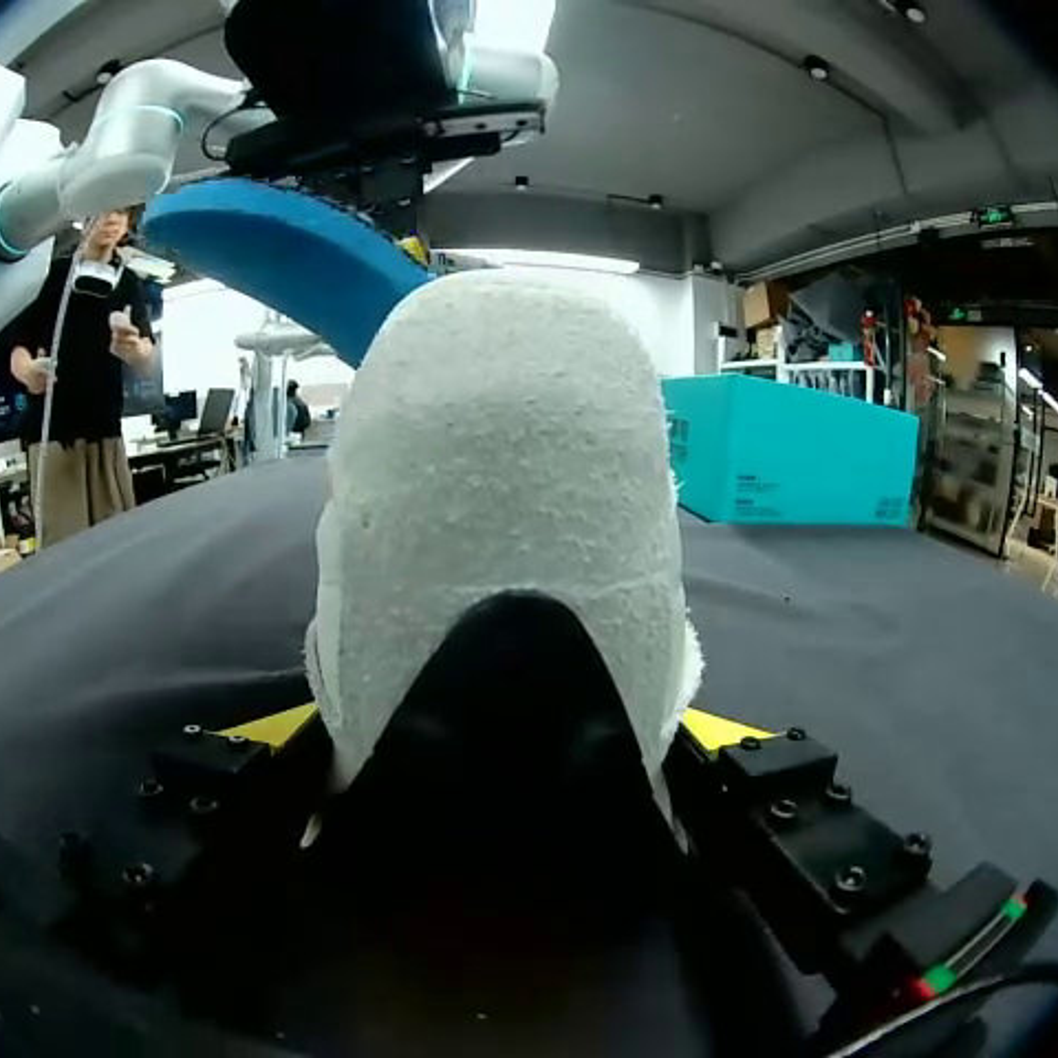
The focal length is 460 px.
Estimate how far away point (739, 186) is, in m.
3.12
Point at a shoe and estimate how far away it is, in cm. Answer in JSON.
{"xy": [499, 483], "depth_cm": 7.0}
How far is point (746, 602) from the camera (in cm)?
22.9
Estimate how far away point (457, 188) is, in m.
3.89
